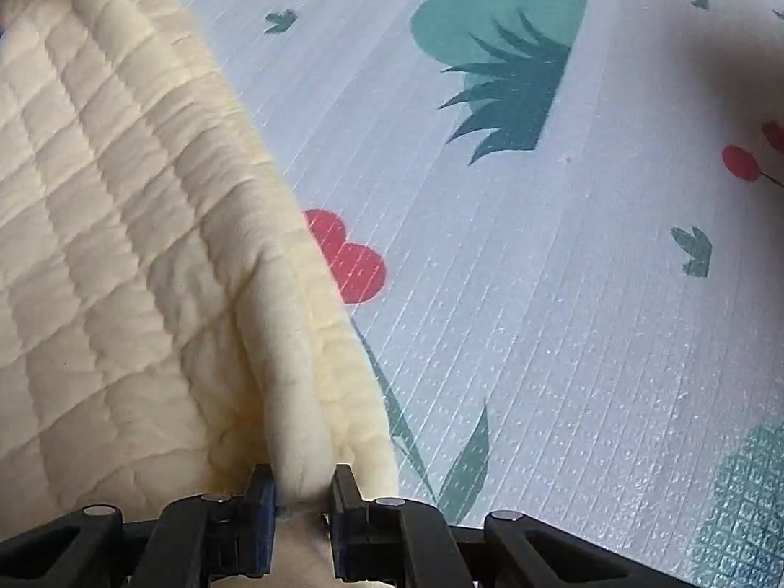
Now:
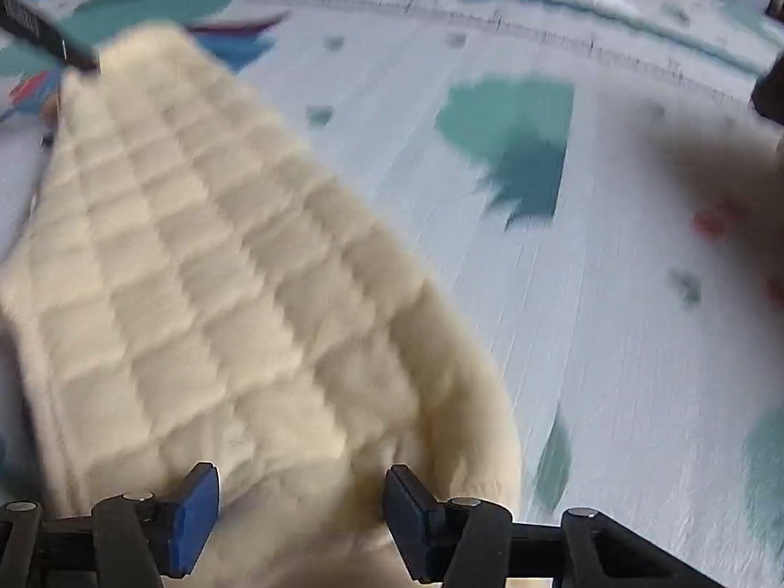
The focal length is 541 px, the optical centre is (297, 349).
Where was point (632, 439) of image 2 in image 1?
[573, 448]
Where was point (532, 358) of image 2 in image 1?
[471, 338]
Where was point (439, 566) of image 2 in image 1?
on the gripper
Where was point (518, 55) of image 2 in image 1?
out of view
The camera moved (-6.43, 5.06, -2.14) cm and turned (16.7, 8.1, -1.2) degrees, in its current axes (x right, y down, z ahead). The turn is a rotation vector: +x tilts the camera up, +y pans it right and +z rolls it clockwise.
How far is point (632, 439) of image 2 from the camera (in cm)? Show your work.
Match in image 1: (573, 448)
Lens distortion: too large to triangulate
Estimated depth ~ 18.9 cm
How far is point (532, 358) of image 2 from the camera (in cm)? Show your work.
Match in image 1: (471, 338)
Lens distortion: too large to triangulate
Estimated depth ~ 21.7 cm
